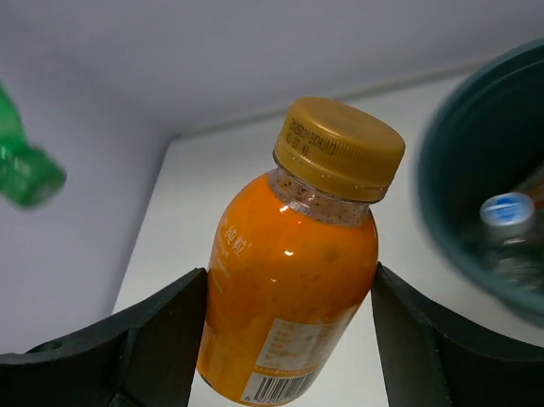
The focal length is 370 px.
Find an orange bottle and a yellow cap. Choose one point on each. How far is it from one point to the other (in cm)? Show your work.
Orange bottle: pixel (296, 249), depth ≈ 11.0 cm
Yellow cap: pixel (333, 146), depth ≈ 10.0 cm
Difference in the image plane ≈ 3.0 cm
Depth difference = 11.0 − 10.0 = 1.0 cm
Distance = √(difference in the image plane² + depth difference²) = √(3.0² + 1.0²) = 3.2 cm
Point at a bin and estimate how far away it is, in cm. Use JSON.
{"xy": [511, 115], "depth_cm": 33.7}
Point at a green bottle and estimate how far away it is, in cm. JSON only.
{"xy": [32, 178], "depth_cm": 19.0}
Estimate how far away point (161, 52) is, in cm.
74.7
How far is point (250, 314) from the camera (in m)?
0.12
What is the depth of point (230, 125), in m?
0.88
